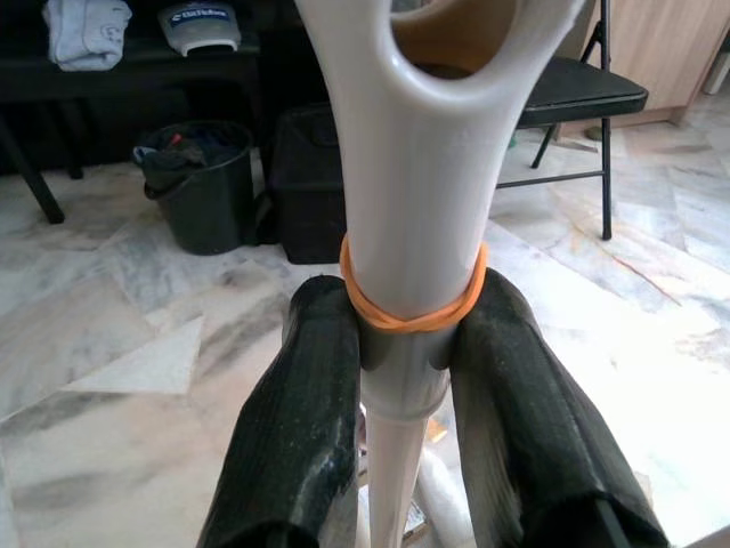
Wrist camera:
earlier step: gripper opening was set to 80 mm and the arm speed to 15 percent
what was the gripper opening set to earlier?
the gripper opening was set to 80 mm.
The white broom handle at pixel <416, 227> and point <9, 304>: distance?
53.5 inches.
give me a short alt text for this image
a gripper's black fingers close around a white plastic piece with an orange band, above a marble-look floor.
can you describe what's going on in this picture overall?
two black gripper fingers are on either side of a long white plastic piece with an orange band around it. behind it is a marble-look tiled floor with a dark bucket, a black bin-like container and a black folding chair. a folded cloth and a cap sit on a dark surface at the top left.
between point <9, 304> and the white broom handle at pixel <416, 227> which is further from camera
Point <9, 304>.
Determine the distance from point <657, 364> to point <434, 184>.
44.9 inches.
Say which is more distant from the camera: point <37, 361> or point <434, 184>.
Point <37, 361>.
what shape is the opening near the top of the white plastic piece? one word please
oval
